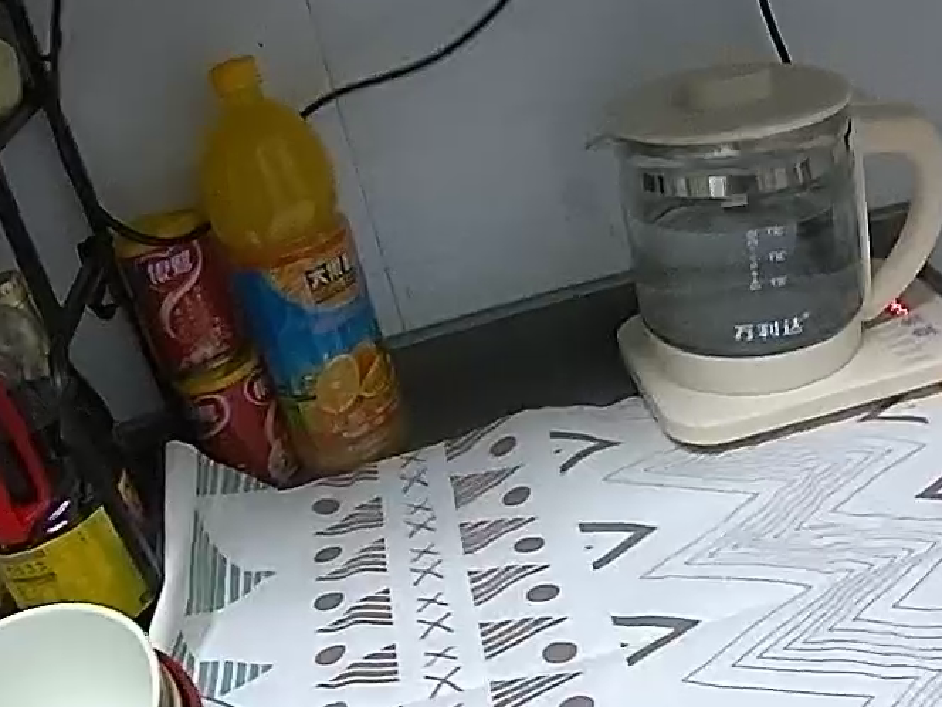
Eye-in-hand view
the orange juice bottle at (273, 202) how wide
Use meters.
roughly 0.078 m
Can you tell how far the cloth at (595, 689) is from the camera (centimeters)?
50.4 cm or so.
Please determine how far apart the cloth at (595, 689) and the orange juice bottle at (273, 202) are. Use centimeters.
I get 33.5 cm.
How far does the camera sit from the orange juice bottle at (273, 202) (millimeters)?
About 595 mm from the camera.
